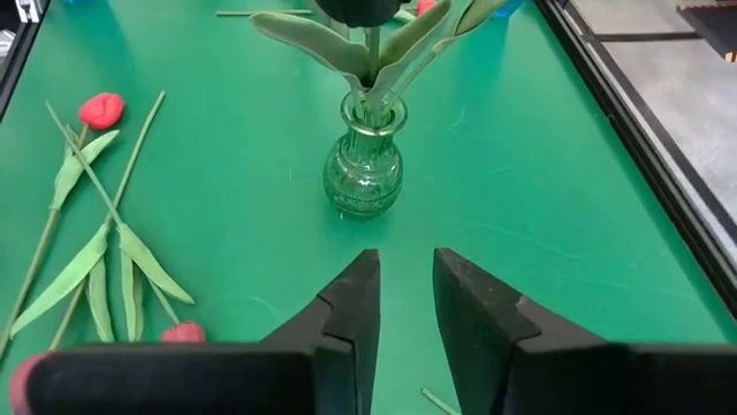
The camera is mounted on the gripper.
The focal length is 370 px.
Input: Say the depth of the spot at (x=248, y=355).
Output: 3.4 cm
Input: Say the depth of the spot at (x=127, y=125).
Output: 41.1 cm
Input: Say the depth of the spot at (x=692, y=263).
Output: 39.8 cm
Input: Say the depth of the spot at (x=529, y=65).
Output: 54.0 cm
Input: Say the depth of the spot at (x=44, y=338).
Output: 29.7 cm
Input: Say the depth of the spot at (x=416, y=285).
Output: 35.5 cm
